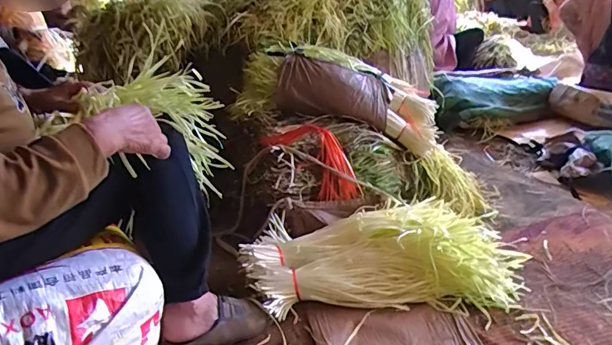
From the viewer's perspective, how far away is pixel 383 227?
1105 millimetres

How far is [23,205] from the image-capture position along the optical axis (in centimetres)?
56.9

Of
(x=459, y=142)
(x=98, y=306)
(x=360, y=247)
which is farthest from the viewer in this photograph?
(x=459, y=142)

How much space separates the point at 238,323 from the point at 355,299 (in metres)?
0.260

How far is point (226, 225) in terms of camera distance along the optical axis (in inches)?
55.72

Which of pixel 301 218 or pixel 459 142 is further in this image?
pixel 459 142

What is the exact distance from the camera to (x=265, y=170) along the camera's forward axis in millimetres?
1235

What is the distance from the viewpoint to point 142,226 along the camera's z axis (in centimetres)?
93.9

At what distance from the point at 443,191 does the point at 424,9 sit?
0.974 meters

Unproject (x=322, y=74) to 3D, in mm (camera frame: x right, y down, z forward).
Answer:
(48, -293, 1378)

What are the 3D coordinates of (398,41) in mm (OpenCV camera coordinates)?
(363, -514, 1801)

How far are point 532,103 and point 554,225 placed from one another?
3.688ft

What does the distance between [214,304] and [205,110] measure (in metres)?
0.400

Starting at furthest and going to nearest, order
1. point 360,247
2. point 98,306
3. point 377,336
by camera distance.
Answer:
point 360,247 → point 377,336 → point 98,306

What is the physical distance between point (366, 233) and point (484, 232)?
265 mm

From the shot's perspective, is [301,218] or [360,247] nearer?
[360,247]

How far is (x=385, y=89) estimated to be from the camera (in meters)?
1.402

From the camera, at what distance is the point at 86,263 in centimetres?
77.3

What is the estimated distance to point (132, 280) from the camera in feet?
2.543

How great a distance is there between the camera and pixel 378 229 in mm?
1094

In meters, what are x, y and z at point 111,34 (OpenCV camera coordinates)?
(-0.639, -0.453, 1.505)

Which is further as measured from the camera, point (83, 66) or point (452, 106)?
point (452, 106)

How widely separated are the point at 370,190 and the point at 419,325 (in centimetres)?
41.1
